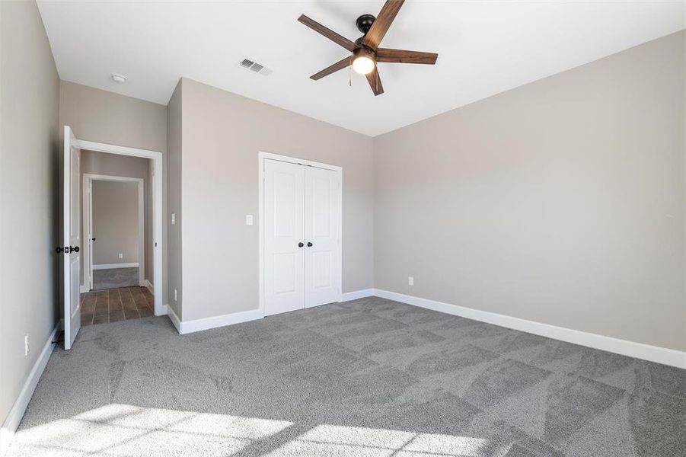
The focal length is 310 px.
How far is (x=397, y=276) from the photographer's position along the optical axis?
4945 millimetres

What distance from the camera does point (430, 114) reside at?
438cm

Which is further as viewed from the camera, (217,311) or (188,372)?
(217,311)

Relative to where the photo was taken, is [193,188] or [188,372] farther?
[193,188]

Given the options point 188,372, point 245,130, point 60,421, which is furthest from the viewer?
point 245,130

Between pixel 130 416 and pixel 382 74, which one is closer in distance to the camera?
pixel 130 416

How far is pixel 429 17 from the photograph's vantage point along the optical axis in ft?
7.88

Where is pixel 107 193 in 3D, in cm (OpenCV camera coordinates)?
(-650, -96, 845)

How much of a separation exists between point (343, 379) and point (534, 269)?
248cm

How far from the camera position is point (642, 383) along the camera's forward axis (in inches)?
91.0

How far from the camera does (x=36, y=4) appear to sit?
225 centimetres

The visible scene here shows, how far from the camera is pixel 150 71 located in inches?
127

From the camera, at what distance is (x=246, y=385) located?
7.50 ft

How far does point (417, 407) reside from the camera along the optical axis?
2000 mm

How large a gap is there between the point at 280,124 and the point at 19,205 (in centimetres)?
287

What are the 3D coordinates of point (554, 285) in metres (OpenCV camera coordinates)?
(2.26, 0.60, 3.26)

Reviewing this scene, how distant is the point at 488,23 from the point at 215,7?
2154 mm

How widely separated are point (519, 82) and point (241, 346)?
4118 millimetres

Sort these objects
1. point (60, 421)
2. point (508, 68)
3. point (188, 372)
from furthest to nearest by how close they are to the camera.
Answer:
1. point (508, 68)
2. point (188, 372)
3. point (60, 421)

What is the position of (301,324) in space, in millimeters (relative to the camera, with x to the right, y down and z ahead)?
(-511, 1175, 3729)

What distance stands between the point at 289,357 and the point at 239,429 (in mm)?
1022

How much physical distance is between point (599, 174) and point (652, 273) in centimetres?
99

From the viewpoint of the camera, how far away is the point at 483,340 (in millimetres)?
3199
